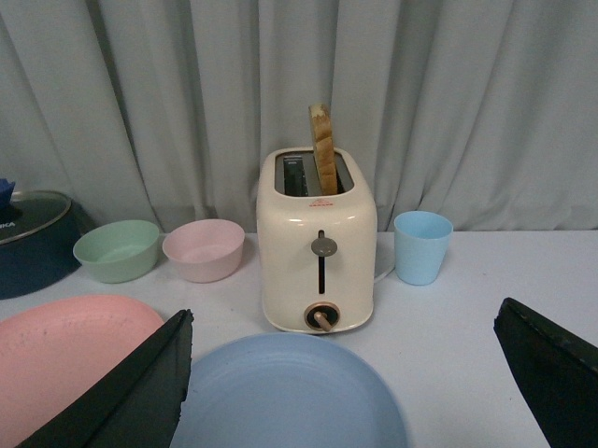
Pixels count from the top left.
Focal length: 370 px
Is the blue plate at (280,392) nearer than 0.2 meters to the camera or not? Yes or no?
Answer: No.
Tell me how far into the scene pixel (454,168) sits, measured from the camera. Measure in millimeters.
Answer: 550 millimeters.
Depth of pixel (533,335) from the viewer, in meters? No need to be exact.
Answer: 0.08 meters.
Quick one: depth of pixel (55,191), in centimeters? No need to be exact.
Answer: 60 centimeters.
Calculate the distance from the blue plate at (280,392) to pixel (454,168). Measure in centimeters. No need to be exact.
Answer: 40 centimeters.
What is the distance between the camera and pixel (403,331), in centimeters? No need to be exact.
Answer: 44 centimeters.
